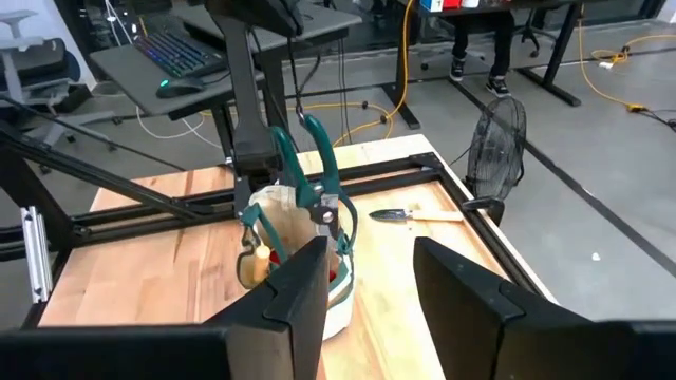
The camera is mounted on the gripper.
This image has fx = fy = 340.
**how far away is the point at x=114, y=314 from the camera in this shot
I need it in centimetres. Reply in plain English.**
The distance between the lens and the point at x=114, y=314 is 52.1 cm.

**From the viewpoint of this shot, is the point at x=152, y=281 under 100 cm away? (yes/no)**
Yes

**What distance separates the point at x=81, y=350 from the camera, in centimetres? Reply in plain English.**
The distance between the lens and the point at x=81, y=350 is 3.4 cm.

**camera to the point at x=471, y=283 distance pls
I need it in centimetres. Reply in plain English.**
The point at x=471, y=283 is at a depth of 7.2 cm.

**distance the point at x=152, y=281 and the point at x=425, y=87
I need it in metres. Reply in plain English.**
The segment joining the point at x=152, y=281 and the point at x=425, y=87 has a length of 2.853 m.

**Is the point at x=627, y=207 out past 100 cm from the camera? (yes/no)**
Yes

